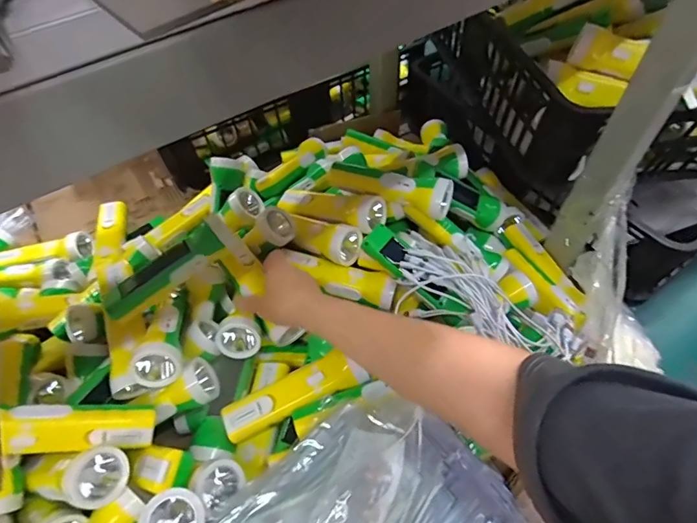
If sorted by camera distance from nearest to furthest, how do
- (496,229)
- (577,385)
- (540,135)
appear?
(577,385) < (540,135) < (496,229)

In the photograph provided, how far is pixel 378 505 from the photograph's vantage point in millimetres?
346

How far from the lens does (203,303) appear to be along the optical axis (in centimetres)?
54.7

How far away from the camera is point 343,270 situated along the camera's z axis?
55.7 cm

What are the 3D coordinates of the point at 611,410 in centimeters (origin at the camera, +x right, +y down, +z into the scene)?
(14.8, 8.4, 23.8)

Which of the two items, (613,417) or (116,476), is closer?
(613,417)

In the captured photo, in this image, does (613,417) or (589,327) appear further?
(589,327)

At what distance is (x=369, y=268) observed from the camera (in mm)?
568

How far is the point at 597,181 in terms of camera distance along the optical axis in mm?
501

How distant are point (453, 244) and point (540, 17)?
0.400 m

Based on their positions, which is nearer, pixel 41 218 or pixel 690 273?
pixel 690 273

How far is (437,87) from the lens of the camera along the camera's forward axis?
832 mm

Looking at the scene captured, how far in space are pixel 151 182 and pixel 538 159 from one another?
0.707 m

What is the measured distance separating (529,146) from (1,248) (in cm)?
87.5

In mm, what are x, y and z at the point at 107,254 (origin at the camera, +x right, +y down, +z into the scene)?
(-364, -11, 638)

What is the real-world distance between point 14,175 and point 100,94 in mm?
45

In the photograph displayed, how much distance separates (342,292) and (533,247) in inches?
11.88

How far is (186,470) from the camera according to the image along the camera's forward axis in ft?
1.394

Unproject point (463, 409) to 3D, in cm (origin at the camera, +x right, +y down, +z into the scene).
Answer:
(8.7, 11.2, 32.0)

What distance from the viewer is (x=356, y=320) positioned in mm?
378

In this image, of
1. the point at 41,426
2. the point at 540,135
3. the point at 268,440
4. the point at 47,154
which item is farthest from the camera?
the point at 540,135

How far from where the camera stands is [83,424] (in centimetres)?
42.1

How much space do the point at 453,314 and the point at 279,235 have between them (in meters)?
0.243
